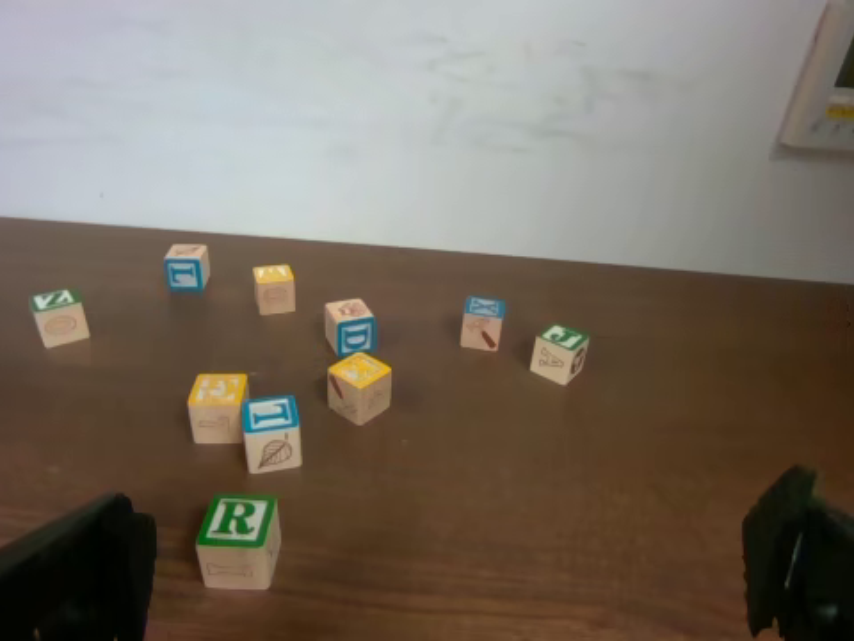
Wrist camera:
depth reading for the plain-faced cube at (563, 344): 42 centimeters.
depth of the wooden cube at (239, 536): 26 centimeters.
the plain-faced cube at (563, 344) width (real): 4 centimeters.
